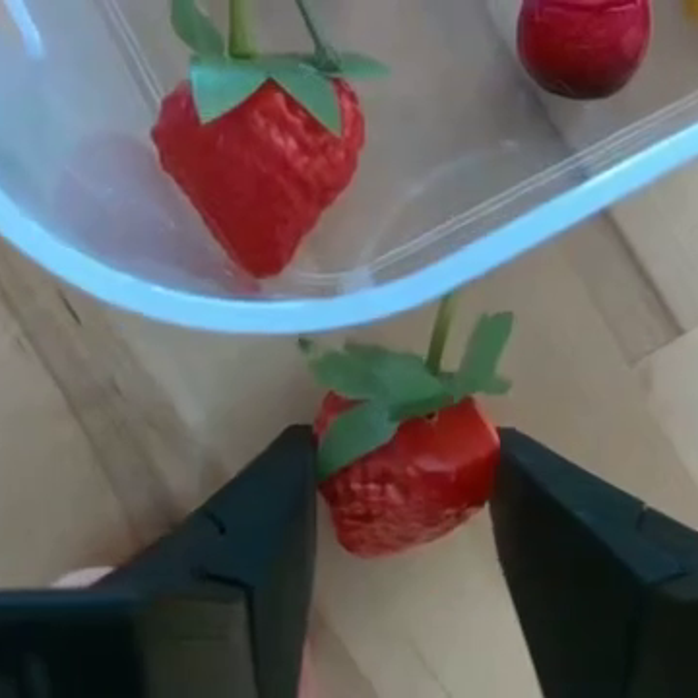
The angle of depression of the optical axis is 87°.
